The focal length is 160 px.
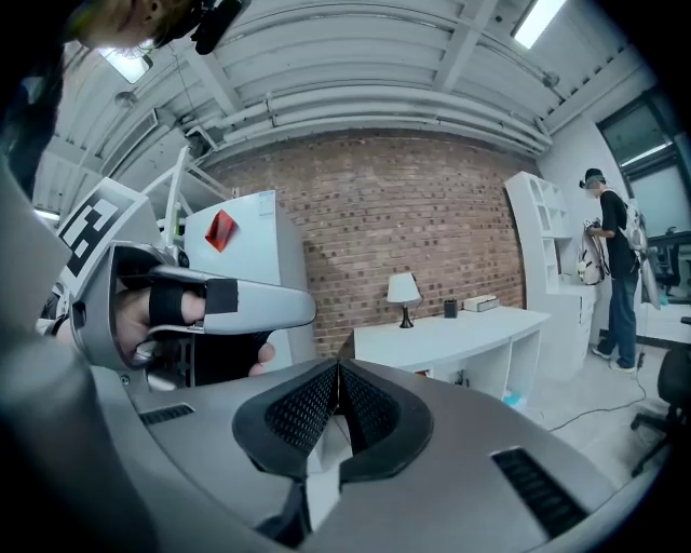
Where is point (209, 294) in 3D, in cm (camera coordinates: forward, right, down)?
(7.0, -6.9, 0.9)

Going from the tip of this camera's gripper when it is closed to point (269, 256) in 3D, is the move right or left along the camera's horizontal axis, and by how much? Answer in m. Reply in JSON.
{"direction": "left", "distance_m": 0.278}

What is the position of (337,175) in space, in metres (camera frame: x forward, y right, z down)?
(1.210, -0.048, -0.833)

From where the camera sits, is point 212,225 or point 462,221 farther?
point 462,221

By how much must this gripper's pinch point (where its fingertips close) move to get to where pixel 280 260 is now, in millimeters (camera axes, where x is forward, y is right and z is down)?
(518, -244, -118)

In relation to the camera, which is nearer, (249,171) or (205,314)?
(205,314)

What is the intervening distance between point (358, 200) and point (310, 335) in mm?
1058

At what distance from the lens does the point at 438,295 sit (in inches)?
46.36

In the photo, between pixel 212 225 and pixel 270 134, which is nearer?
pixel 212 225

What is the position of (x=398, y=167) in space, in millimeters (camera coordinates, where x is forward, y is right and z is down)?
(1203, 476, -934)

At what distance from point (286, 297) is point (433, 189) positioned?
1.56 m

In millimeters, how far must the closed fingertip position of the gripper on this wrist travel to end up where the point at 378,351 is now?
732

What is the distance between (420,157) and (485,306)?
1.37 meters

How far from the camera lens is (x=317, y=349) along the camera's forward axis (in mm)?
1185

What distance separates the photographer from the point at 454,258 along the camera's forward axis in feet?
3.88

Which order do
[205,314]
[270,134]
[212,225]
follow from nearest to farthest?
[205,314] → [212,225] → [270,134]

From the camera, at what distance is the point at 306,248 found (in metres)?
1.21

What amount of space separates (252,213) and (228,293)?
0.67 m

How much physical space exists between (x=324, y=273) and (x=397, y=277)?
1.721 ft

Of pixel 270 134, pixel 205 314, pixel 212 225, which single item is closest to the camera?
pixel 205 314

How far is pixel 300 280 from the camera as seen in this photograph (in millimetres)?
963

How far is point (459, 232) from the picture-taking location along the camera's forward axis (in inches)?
46.64

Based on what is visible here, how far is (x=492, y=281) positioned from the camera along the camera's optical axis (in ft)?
3.83

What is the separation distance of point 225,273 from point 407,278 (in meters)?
0.98

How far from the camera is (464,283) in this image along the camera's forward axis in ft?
3.85

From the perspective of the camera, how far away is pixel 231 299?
0.250ft

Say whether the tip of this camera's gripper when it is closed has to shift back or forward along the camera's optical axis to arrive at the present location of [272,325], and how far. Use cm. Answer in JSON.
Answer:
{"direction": "back", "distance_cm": 1.8}
